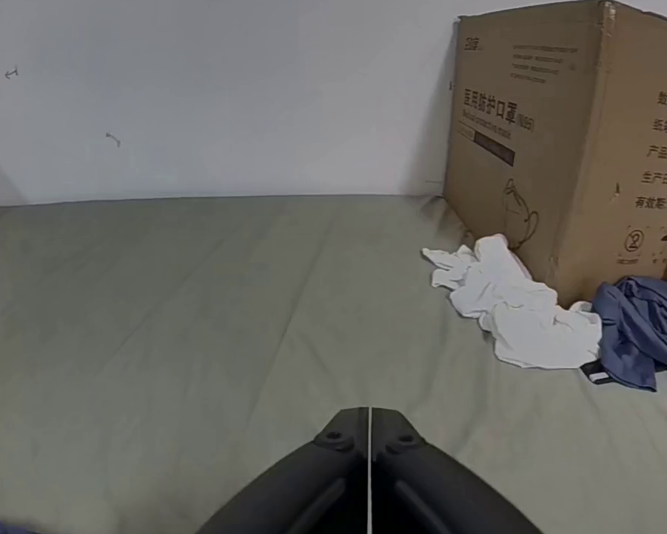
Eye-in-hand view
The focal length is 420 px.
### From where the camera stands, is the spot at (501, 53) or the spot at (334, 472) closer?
the spot at (334, 472)

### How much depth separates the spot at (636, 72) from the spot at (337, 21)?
roughly 498mm

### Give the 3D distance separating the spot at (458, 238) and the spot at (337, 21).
roughly 616mm

